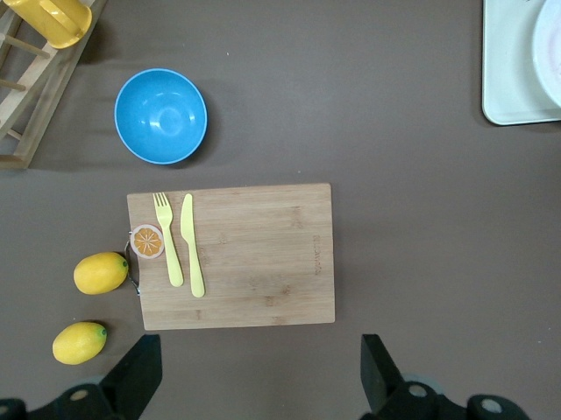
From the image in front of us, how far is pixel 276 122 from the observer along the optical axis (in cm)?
54.2

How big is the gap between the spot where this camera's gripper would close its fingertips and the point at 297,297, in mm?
415

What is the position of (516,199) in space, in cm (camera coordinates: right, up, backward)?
(38.5, 2.3, -55.5)

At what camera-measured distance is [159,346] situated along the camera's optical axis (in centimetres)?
15.0

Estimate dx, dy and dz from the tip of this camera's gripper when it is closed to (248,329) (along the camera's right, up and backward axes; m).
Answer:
(-0.051, -0.141, -0.430)

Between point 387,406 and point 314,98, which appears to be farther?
point 314,98

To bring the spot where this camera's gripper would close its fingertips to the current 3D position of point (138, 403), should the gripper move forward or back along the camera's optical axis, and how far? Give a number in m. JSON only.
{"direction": "back", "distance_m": 0.036}

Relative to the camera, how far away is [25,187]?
563 mm

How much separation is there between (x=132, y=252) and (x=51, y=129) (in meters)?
0.238

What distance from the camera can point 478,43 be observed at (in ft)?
1.708

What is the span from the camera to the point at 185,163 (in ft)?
1.815

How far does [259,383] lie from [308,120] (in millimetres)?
468

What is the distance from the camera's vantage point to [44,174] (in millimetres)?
560

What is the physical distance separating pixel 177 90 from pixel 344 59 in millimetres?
261

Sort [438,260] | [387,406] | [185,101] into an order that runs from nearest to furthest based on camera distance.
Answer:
[387,406] → [185,101] → [438,260]

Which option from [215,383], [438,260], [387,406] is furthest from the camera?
[215,383]

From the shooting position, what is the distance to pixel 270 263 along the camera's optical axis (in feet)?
1.846

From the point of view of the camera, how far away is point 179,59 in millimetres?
530

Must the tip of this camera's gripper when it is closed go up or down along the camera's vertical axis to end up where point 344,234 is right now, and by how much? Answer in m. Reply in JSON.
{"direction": "up", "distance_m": 0.027}

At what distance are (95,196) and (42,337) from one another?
0.916 feet

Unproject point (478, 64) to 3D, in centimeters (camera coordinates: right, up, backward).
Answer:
(30.4, 23.4, -52.5)

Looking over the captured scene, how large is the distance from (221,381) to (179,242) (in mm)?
267

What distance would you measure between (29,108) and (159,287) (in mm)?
353

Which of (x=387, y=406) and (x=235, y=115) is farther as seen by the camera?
(x=235, y=115)

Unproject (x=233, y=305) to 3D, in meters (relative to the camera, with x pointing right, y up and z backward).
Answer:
(-0.084, -0.156, -0.574)

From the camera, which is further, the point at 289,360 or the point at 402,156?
the point at 289,360

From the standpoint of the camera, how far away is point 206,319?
57.9 centimetres
